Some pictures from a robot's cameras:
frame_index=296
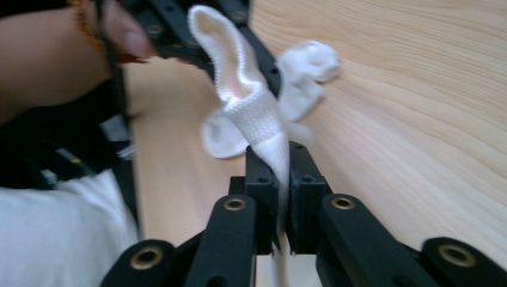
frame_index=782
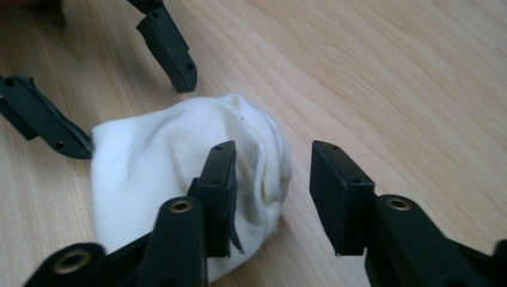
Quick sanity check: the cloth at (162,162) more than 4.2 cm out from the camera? Yes
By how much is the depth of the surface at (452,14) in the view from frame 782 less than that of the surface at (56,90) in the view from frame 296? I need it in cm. 5.5 cm
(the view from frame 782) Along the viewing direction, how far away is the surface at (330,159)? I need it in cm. 8.0 cm
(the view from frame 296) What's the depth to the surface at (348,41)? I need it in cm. 27.8 cm
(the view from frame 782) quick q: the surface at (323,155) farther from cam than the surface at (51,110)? No
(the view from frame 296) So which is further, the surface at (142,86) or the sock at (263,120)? The surface at (142,86)
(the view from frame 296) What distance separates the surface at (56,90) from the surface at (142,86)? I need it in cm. 11.8 cm
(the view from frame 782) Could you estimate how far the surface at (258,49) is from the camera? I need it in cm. 17.8 cm
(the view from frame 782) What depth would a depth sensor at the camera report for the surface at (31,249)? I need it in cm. 10.5 cm
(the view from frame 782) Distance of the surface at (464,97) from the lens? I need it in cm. 18.2 cm
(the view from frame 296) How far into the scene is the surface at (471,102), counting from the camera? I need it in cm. 18.4 cm
